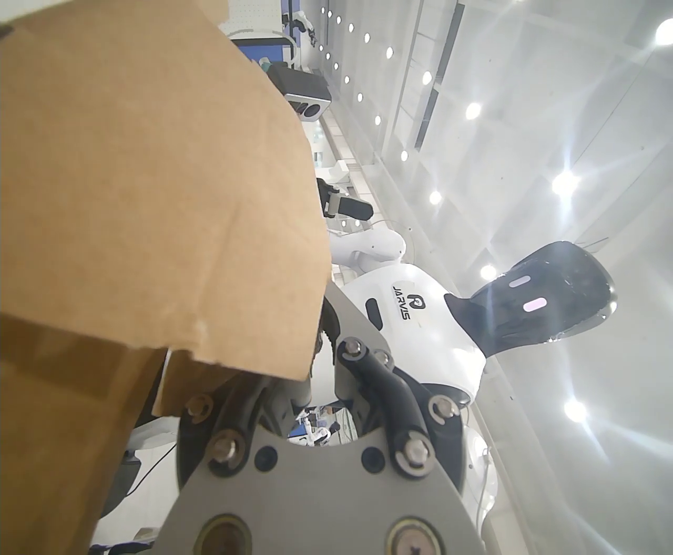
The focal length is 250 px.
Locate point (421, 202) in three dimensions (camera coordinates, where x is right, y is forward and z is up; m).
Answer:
(2.254, 5.628, 1.802)

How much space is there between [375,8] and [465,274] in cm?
618.5

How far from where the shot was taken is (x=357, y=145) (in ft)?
23.058

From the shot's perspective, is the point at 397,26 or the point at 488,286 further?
the point at 397,26

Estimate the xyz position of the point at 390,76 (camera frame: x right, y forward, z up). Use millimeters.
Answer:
(1572, 5487, 4660)

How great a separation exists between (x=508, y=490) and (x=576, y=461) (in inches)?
53.77

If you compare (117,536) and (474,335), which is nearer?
(474,335)

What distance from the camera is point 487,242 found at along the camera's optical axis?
14.229 feet

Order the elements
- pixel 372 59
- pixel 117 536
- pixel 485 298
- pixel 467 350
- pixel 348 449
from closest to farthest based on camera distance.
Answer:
pixel 348 449
pixel 467 350
pixel 485 298
pixel 117 536
pixel 372 59

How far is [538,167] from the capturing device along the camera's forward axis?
3.621 m

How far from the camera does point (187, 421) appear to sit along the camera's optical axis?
0.226 feet

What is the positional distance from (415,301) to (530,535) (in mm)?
5735

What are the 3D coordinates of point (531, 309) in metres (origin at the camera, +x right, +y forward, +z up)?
(0.380, 0.438, -0.050)

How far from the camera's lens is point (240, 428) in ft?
0.205

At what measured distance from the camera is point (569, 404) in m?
3.088

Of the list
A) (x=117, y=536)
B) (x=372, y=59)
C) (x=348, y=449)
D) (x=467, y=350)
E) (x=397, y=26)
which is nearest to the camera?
(x=348, y=449)

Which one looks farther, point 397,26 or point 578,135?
point 397,26

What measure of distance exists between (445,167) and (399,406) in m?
6.051

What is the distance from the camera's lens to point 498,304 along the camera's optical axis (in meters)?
0.485

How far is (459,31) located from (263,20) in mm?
4165

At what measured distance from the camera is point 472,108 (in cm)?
430.5

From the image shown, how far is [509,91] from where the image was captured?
3728mm

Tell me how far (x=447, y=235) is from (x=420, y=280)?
5.216m
